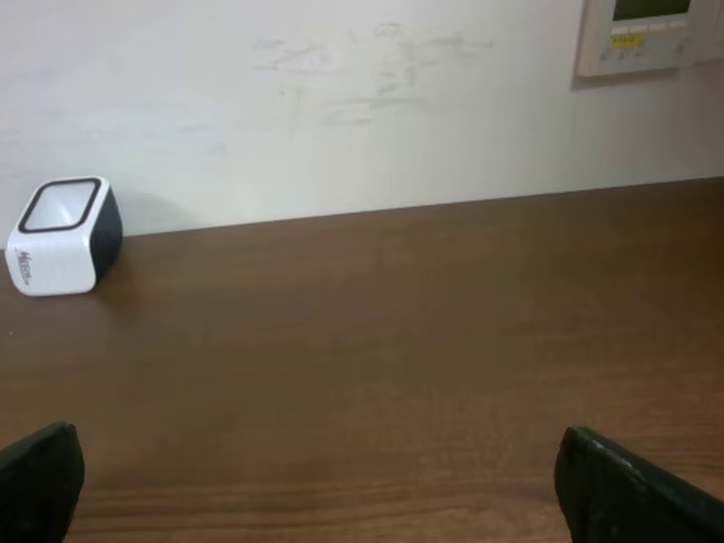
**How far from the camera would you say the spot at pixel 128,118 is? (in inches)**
21.4 inches

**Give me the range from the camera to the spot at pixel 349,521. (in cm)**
26.6 centimetres

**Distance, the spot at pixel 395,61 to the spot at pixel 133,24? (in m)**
0.288 metres

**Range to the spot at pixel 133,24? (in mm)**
498 millimetres

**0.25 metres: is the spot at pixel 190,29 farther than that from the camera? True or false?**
True

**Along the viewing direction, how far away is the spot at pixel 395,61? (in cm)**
55.4 centimetres

